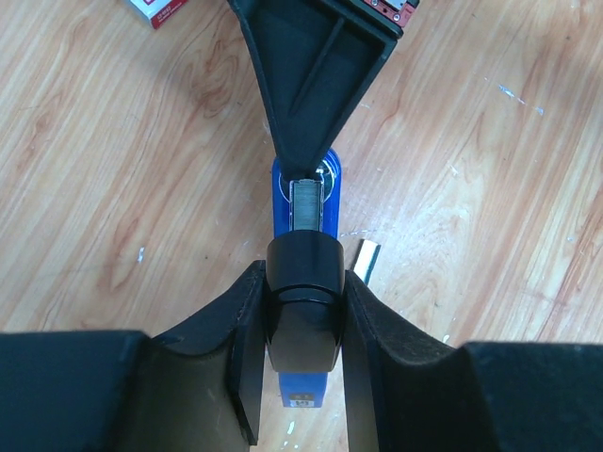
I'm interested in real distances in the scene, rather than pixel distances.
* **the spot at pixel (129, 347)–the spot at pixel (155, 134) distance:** 22.7 centimetres
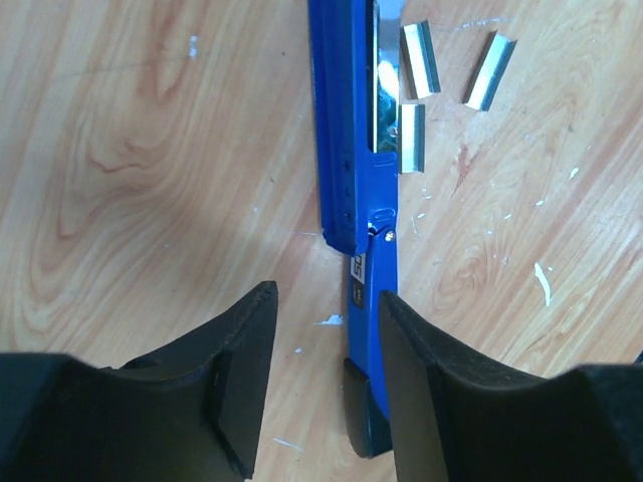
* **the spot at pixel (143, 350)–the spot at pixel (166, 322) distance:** 2.2 centimetres
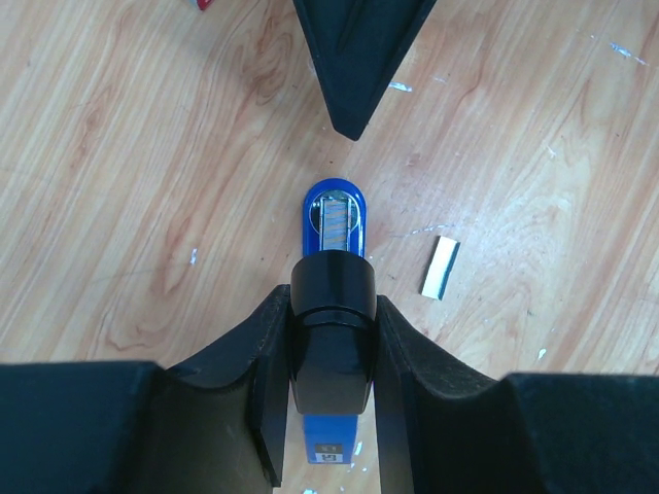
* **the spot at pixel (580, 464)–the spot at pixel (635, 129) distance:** 28.6 centimetres
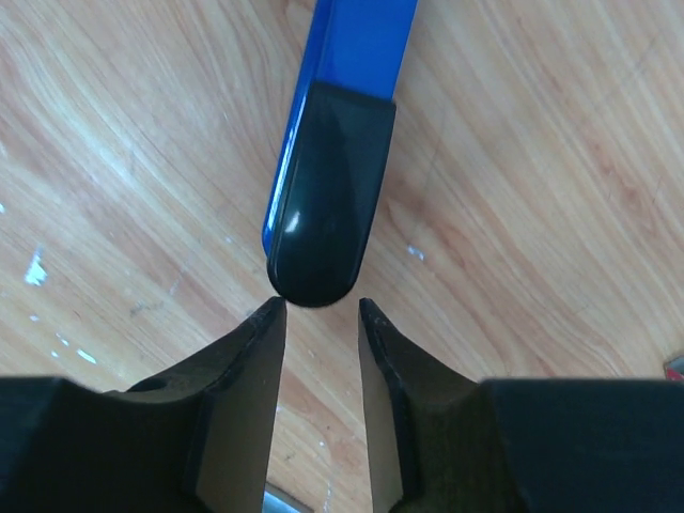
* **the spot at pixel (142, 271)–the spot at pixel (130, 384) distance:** 5.5 centimetres
